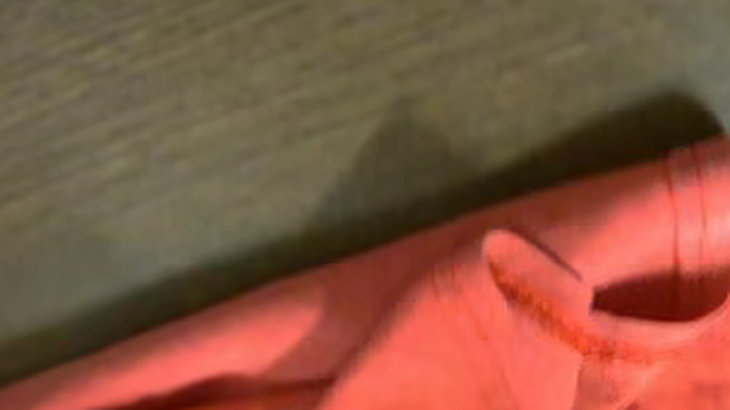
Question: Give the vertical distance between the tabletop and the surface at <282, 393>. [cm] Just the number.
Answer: 1.5

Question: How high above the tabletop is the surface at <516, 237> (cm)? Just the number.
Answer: 1.9

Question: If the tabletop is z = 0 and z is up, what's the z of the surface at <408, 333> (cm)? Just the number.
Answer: 2.6

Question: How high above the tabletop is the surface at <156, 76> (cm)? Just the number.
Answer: 0.0

